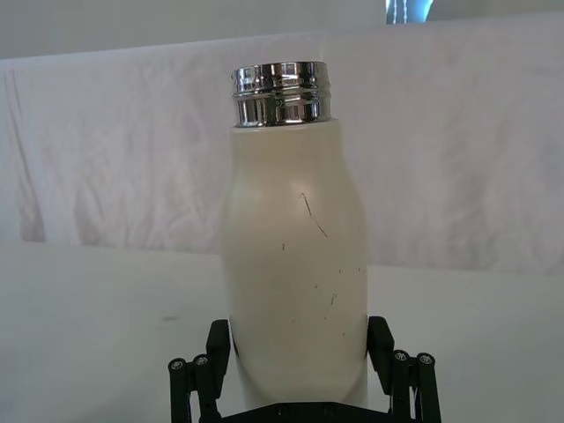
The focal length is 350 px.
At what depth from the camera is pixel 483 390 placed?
25.7cm

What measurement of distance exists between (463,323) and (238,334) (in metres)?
0.277

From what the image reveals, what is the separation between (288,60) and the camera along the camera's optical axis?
18.81 inches

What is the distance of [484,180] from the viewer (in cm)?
46.6

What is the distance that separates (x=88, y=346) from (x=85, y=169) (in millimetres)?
382

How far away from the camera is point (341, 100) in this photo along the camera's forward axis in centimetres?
47.7

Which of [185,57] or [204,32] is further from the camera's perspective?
[204,32]

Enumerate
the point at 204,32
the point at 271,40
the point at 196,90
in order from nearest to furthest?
the point at 271,40 → the point at 196,90 → the point at 204,32

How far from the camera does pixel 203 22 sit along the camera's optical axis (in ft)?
2.328

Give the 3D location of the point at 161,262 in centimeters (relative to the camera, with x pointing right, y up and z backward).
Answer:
(-18.2, -6.7, -51.2)

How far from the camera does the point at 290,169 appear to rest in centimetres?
12.3

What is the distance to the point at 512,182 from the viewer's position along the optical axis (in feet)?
1.507

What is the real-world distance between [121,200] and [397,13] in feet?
1.948

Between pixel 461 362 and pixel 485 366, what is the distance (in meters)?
0.018

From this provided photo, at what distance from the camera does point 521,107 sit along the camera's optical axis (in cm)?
43.3

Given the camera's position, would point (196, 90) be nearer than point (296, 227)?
No

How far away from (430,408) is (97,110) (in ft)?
2.044

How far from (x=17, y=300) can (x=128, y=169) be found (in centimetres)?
25.4

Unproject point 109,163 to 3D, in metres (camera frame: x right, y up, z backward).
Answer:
(-0.301, 0.092, -0.593)

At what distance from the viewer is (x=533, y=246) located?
18.76 inches

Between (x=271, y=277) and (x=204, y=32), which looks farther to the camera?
(x=204, y=32)

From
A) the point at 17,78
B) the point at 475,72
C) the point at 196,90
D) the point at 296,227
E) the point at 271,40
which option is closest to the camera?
the point at 296,227

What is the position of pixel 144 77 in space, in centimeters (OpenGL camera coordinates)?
(-21.9, 21.7, -53.4)
